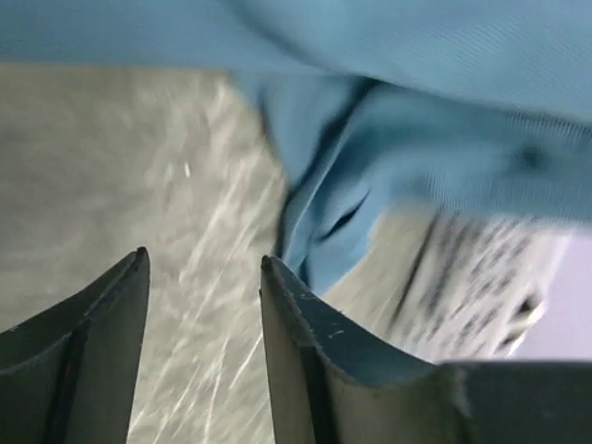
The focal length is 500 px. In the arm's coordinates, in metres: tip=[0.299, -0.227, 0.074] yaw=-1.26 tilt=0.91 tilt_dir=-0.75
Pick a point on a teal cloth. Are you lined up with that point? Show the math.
Teal cloth: pixel (423, 60)
Going straight down, the gripper lands at: (82, 198)
Error right in the picture ≈ 0.102 m
Error up in the picture ≈ 0.048 m
Picture right, in the arm's axes = (cos(yaw), sin(yaw)) = (cos(-1.26), sin(-1.26)) = (0.306, -0.952)
Picture up, in the arm's axes = (-sin(yaw), cos(yaw)) = (0.952, 0.306)
Move = error right · picture right + error up · picture up = 0.102 · (0.306, -0.952) + 0.048 · (0.952, 0.306) = (0.077, -0.082) m
Goal = tip + move = (0.299, -0.227) + (0.077, -0.082) = (0.376, -0.309) m
Length of the move = √(0.077² + (-0.082)²) = 0.112 m
Lined up (within 0.02 m)? 0.112 ≥ 0.02, so no
